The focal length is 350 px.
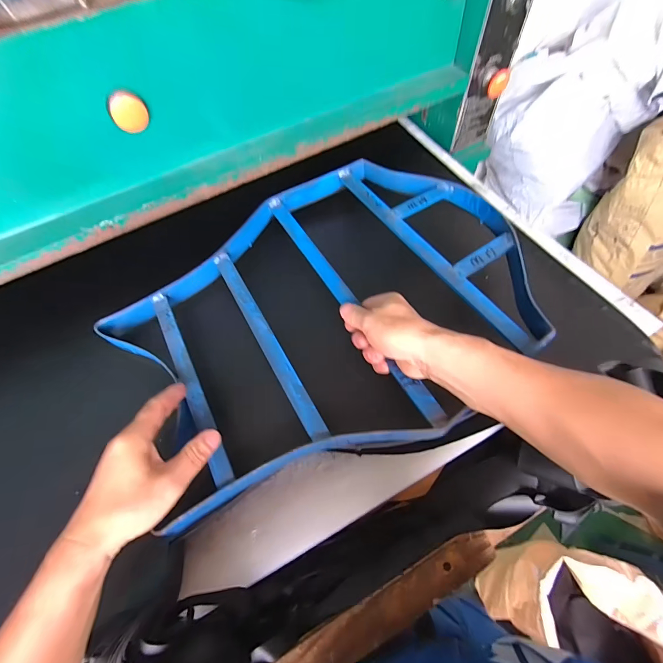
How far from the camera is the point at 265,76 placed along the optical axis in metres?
0.517

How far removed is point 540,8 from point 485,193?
1.354 m

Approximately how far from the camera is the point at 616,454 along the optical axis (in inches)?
9.78

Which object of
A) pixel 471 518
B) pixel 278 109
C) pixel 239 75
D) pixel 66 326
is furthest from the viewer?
pixel 66 326

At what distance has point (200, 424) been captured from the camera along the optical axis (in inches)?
14.94

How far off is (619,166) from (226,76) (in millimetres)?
1664

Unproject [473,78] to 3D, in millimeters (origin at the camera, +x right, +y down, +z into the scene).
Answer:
(241, -429, 591)

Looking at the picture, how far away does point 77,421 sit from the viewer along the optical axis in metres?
0.814

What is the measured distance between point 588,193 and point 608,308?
125.6 cm

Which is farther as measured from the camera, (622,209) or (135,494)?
(622,209)

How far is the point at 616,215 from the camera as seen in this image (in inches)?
47.10

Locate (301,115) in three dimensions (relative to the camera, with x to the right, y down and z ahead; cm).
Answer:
(-5.0, -36.0, 58.1)

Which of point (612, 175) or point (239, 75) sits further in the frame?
point (612, 175)

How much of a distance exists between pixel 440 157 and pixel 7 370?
0.902 metres

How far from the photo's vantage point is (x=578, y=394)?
261 millimetres

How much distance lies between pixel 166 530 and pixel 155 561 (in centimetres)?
3.9

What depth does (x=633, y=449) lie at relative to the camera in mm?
239

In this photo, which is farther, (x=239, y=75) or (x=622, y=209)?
(x=622, y=209)

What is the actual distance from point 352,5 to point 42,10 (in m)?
0.364

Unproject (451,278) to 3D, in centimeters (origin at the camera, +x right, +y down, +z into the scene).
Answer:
(14.6, -6.5, 42.2)

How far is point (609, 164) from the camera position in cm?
143.3

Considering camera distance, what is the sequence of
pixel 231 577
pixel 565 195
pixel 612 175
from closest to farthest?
pixel 231 577, pixel 565 195, pixel 612 175

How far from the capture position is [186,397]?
1.282ft
